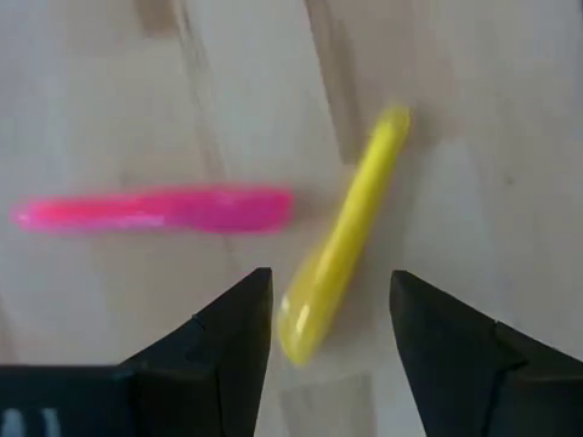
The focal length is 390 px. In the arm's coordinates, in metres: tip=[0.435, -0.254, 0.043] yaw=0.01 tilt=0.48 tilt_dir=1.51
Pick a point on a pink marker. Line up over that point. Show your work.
Pink marker: pixel (154, 209)
Going straight down, the gripper lands at: (334, 289)
Error right in the image ≈ -0.057 m
Error up in the image ≈ 0.026 m
Image right, in the arm's axes = (cos(yaw), sin(yaw)) = (cos(0.01), sin(0.01)) = (1.000, 0.010)
Image up, in the arm's axes = (-sin(yaw), cos(yaw)) = (-0.010, 1.000)
Move = error right × image right + error up × image up = -0.057 × (1.000, 0.010) + 0.026 × (-0.010, 1.000) = (-0.057, 0.025) m
New position = tip + move = (0.435, -0.254) + (-0.057, 0.025) = (0.378, -0.229) m
Distance to move = √((-0.057)² + 0.025²) = 0.062 m
Lined up to begin with (within 0.02 m)? 0.062 ≥ 0.02, so no
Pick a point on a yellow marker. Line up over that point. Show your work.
Yellow marker: pixel (344, 237)
Going straight down, the gripper lands at: (334, 289)
Error right in the image ≈ 0.003 m
Error up in the image ≈ 0.017 m
Image right, in the arm's axes = (cos(yaw), sin(yaw)) = (cos(0.01), sin(0.01)) = (1.000, 0.010)
Image up, in the arm's axes = (-sin(yaw), cos(yaw)) = (-0.010, 1.000)
Move = error right × image right + error up × image up = 0.003 × (1.000, 0.010) + 0.017 × (-0.010, 1.000) = (0.003, 0.017) m
New position = tip + move = (0.435, -0.254) + (0.003, 0.017) = (0.438, -0.237) m
Distance to move = √(0.003² + 0.017²) = 0.017 m
Lined up to begin with (within 0.02 m)? 0.017 < 0.02, so yes
